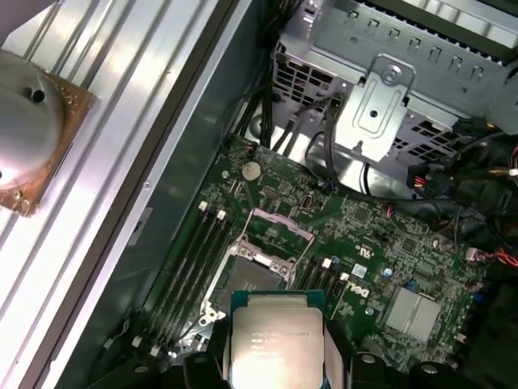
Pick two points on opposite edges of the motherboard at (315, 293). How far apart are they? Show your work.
Real size ≈ 30.4 cm
Edges: (178, 232), (451, 354)
Size in pixels = √((451 - 178)² + (354 - 232)²) = 299 px
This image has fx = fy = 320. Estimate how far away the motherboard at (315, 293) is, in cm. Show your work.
Distance from the camera = focal length · real size / size in pixels = 320 · 30.4 / 299 = 32.5 cm
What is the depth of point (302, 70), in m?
0.283
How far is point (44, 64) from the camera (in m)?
0.374
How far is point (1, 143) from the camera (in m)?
0.297
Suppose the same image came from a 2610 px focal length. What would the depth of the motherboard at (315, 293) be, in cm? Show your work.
Distance from the camera = focal length · real size / size in pixels = 2610 · 30.4 / 299 = 265.4 cm
